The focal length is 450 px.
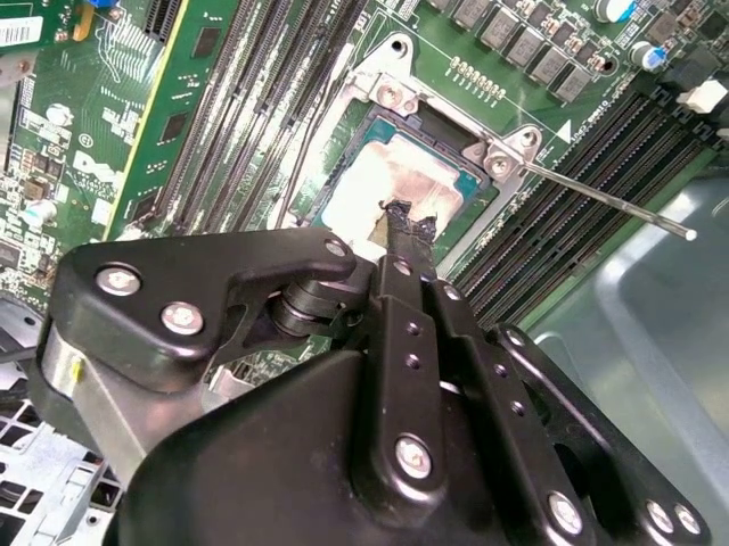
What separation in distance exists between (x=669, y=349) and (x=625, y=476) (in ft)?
0.275

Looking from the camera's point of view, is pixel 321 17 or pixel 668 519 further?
pixel 321 17

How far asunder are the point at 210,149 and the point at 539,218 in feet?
0.420

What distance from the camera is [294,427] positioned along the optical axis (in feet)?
0.217

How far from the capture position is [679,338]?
0.149 m

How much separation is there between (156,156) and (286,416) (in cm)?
11.6

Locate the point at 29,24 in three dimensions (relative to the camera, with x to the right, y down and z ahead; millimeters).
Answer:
(-87, -64, 117)

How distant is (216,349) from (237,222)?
119mm

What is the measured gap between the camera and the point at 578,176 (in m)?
0.167

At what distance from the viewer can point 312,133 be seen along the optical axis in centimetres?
16.2

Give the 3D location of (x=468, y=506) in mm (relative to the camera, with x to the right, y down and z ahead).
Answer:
(16, 36, 68)

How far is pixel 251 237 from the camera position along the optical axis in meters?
0.100

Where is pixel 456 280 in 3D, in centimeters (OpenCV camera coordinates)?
(4.0, 0.4, 19.5)

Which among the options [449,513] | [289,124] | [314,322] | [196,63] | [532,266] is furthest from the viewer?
[532,266]

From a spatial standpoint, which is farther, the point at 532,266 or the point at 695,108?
the point at 532,266

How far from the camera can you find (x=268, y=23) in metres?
0.142

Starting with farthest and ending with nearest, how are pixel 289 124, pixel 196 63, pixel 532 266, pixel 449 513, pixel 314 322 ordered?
pixel 532 266, pixel 289 124, pixel 196 63, pixel 314 322, pixel 449 513

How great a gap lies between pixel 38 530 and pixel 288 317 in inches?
7.91

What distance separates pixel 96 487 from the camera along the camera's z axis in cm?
23.3

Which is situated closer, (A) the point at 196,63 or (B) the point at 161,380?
(B) the point at 161,380

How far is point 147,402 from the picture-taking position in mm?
67

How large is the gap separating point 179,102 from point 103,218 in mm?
75

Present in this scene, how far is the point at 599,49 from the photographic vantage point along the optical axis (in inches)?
5.65
